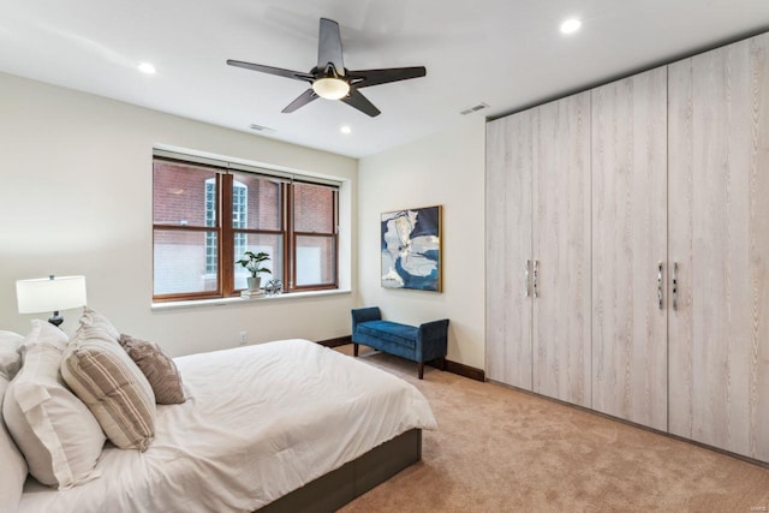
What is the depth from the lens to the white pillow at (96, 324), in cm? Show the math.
Edges: (73, 335), (119, 335)
Actual span parallel to the image plane ≈ 24.4 cm
Span in the image = 119 - 73 = 46 px
Focal length ≈ 340 px
Distance = focal length × actual span / span in the image = 340 × 24.4 / 46 = 180.3 cm
